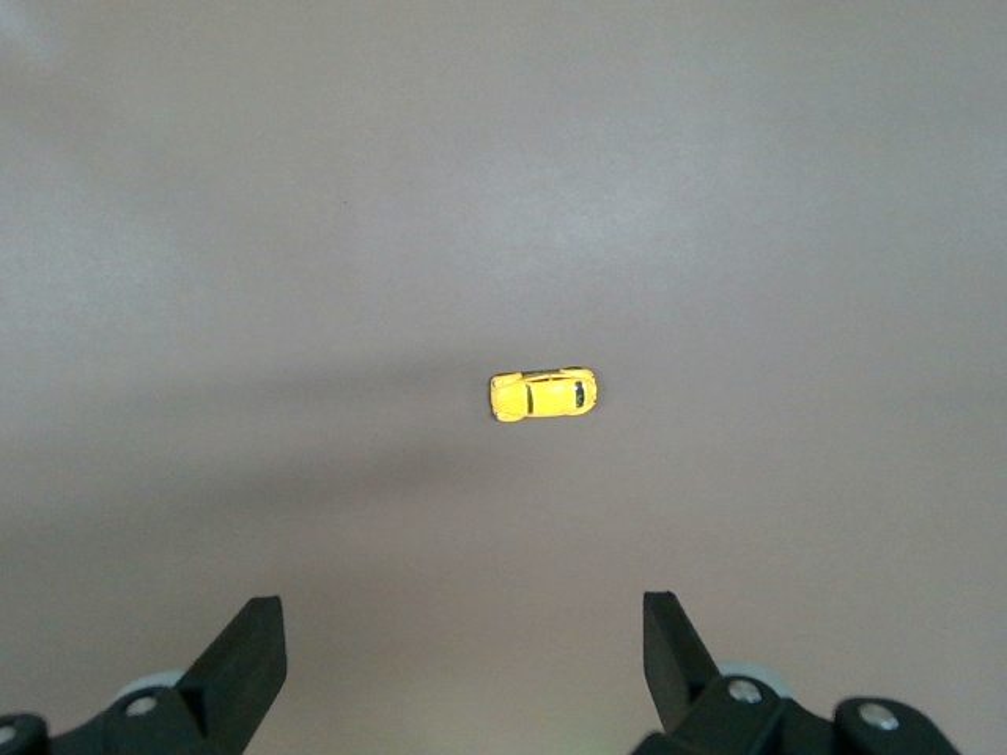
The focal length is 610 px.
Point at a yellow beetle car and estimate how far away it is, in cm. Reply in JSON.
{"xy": [543, 395], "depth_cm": 60.5}
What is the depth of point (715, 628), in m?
0.680
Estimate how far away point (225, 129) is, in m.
0.590
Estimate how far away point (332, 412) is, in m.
0.636
